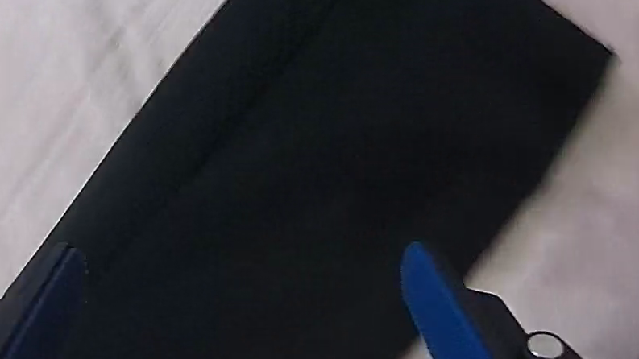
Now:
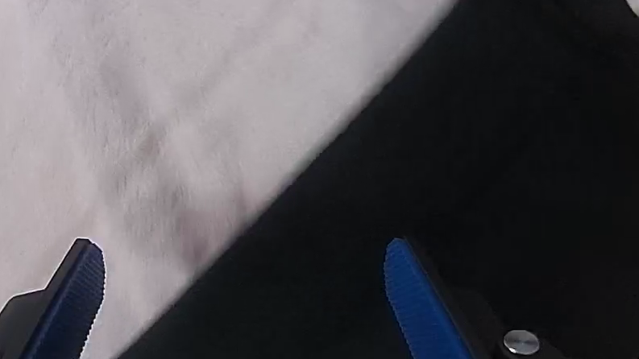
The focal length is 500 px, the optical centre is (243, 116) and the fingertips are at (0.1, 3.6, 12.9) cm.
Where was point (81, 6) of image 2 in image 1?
out of view
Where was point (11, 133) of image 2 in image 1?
[40, 46]
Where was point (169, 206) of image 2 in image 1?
[123, 77]
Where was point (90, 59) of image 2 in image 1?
out of view
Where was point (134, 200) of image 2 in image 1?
[104, 75]
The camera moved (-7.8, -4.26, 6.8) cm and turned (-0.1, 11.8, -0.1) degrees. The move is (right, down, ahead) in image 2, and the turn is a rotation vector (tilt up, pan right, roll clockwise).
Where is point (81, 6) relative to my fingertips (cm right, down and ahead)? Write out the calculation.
In image 1: out of view, so can't triangulate
Depth ≈ 14.4 cm
Right of the camera ≈ -4.9 cm
Down from the camera ≈ -3.3 cm
From the fingertips = (right, down, depth) − fingertips = (-4.9, -3.3, 14.4) − (0.1, 3.6, 12.9) = (-5.0, -6.9, 1.5) cm
Between the fingers? no
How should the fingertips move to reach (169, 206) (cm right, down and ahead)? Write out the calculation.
In image 1: (123, 77)
Lens distortion: small
With the camera's turn undone = (123, 77) rotated by (0.1, -11.8, 0.1) degrees = (7, 73)
Disparity in x = 7 − 169 = -162 px
Pixels from centre = 7 − 243 = -236 px
Depth = (focal length × move right − pixels from centre × move ahead) ÷ disparity = (500 × (-7.8) − (-236) × 6.8) ÷ (-162) = (-3900 − (-1604.8)) ÷ (-162) = -2295.2 ÷ (-162) = 14.2 cm
Right of the camera = (x − centre x) × depth ÷ focal length = (169 − 243) × 14.2 ÷ 500 = -2.1 cm
Down from the camera = (y − centre y) × depth ÷ focal length = (206 − 116) × 14.2 ÷ 500 = 2.6 cm
From the fingertips = (right, down, depth) − fingertips = (-2.1, 2.6, 14.2) − (0.1, 3.6, 12.9) = (-2.2, -1.0, 1.3) cm
Between the fingers? no
